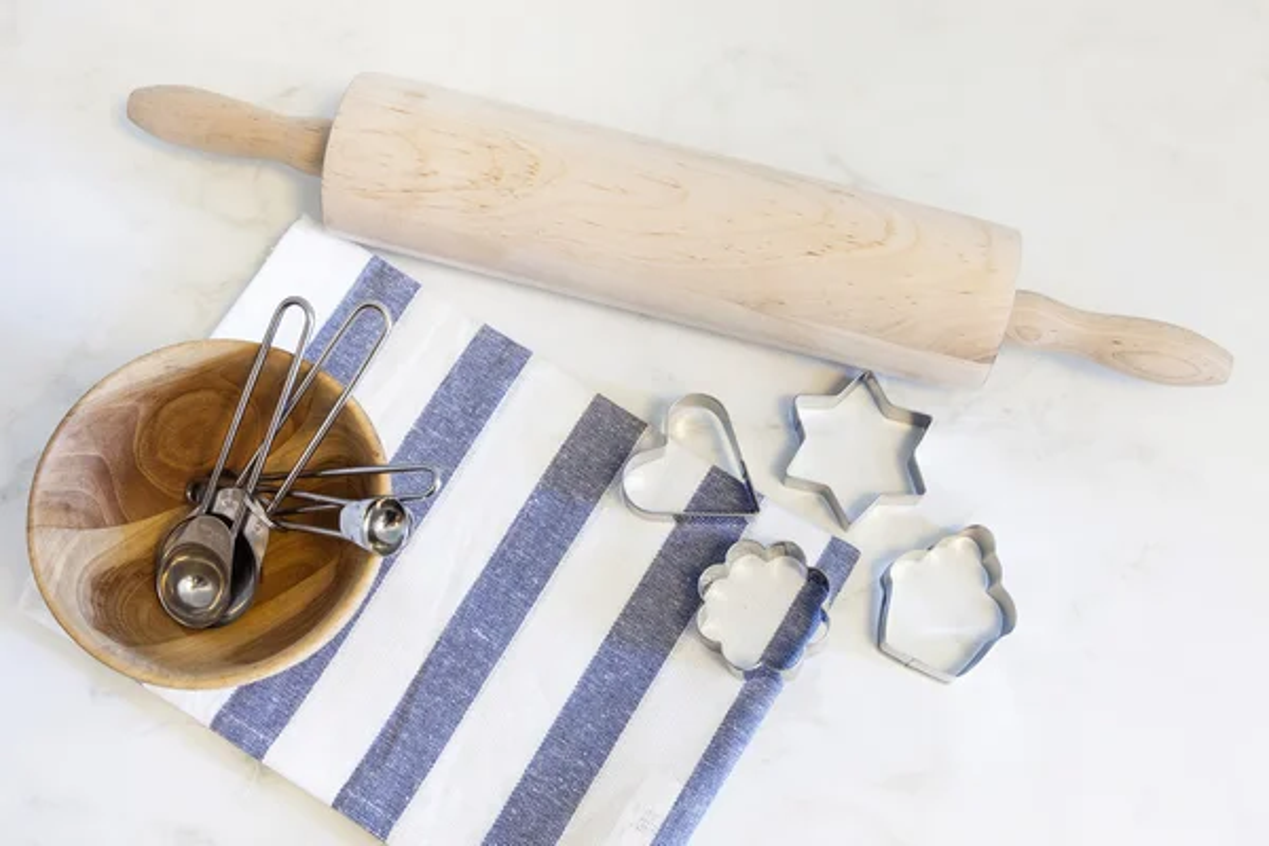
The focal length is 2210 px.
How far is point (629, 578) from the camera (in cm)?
84.9
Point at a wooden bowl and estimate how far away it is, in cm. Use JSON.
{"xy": [142, 498], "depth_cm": 78.5}
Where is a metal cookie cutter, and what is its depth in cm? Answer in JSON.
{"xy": [988, 589], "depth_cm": 87.2}
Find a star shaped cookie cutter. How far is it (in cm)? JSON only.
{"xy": [887, 413], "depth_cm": 87.9}
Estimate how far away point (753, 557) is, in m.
0.849
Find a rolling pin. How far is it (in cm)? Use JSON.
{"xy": [669, 235], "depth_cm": 83.7}
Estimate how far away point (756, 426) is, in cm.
88.1
